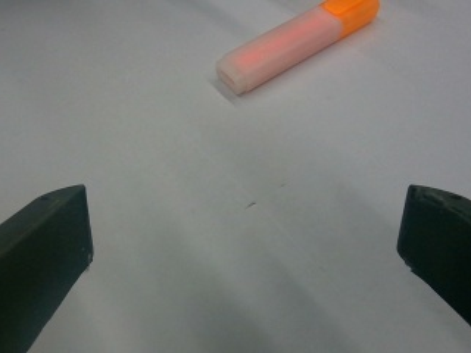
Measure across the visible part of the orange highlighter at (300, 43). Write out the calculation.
Actual span ≈ 2.5 cm
Edge pixels: (288, 20), (308, 57)
Span in the image = √((308 - 288)² + (57 - 20)²) = 42 px
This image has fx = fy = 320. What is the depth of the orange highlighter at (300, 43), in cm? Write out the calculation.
Distance from the camera = focal length × actual span / span in the image = 320 × 2.5 / 42 = 19.0 cm
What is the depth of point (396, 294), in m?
0.130
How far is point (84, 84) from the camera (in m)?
0.205
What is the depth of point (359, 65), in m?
0.195
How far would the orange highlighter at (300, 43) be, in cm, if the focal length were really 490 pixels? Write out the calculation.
Distance from the camera = focal length × actual span / span in the image = 490 × 2.5 / 42 = 29.2 cm
